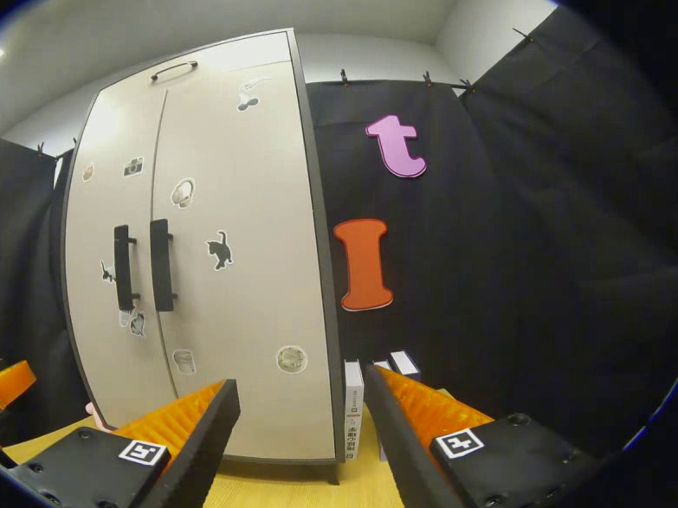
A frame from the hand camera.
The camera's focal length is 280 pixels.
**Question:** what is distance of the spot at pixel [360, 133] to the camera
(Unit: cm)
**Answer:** Around 91.6 centimetres.

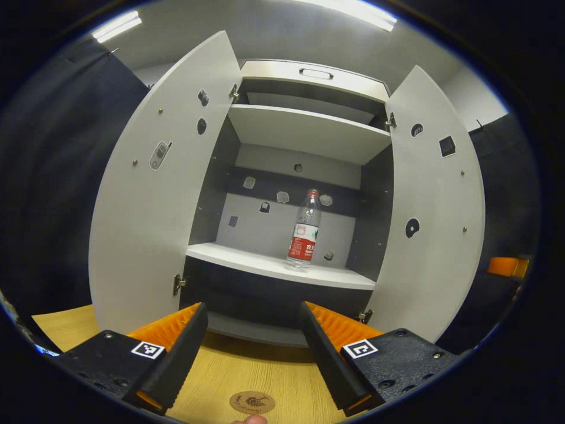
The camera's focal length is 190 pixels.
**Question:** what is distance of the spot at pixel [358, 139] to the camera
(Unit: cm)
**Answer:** Around 50.0 centimetres.

